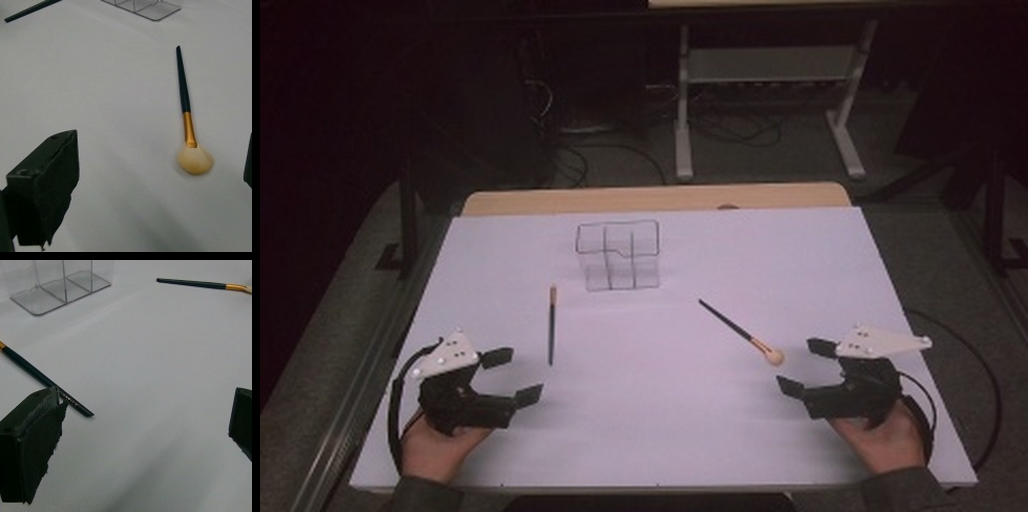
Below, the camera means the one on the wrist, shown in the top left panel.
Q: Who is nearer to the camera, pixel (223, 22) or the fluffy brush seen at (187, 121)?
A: The fluffy brush seen at (187, 121).
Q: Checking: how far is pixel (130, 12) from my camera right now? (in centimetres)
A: Approximately 33.6 cm.
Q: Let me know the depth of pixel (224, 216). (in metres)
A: Approximately 0.138 m.
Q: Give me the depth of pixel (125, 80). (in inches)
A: Approximately 9.3 in.
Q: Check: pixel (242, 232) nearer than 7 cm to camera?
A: No.
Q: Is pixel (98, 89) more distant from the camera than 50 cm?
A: No.
